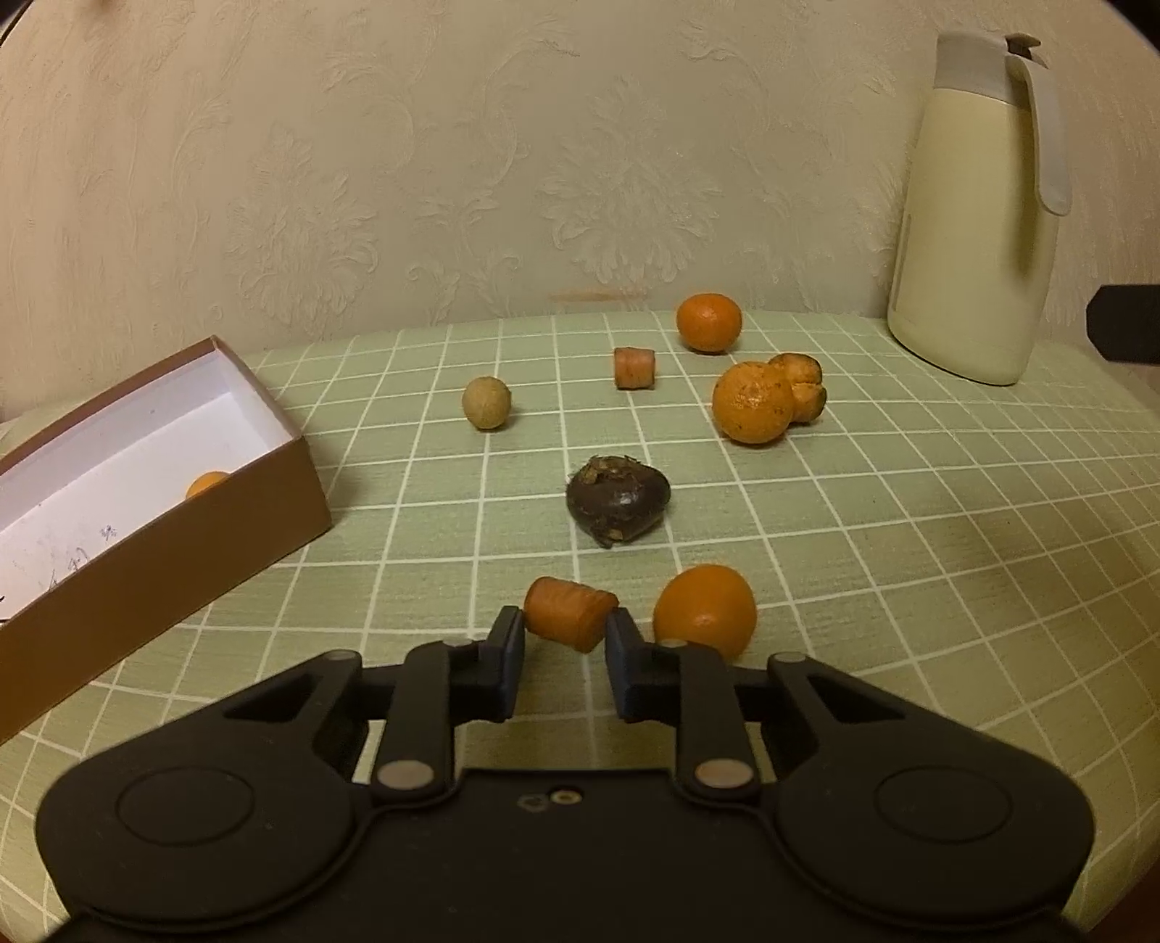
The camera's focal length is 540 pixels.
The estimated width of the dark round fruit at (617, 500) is 3.4 centimeters.
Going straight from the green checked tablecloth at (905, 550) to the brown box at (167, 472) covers 37.0 centimeters.
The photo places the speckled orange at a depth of 22.4 centimeters.
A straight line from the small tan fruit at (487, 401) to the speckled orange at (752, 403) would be 12.0 centimeters long.
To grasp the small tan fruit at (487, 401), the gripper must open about 2.4 centimeters.
